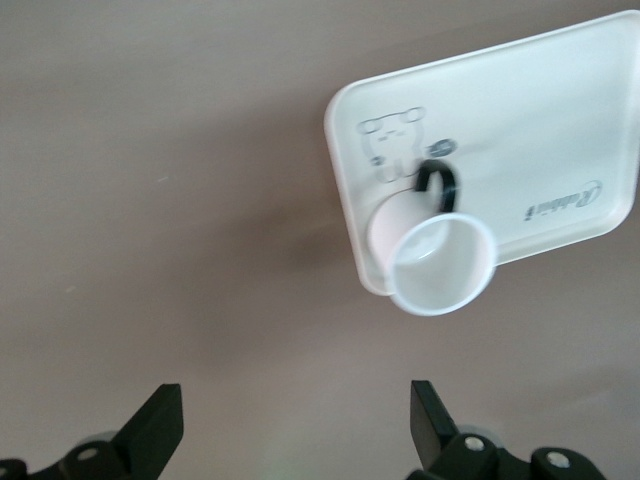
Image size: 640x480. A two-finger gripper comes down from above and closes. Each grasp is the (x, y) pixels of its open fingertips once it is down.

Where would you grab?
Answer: [[380, 202], [412, 246]]

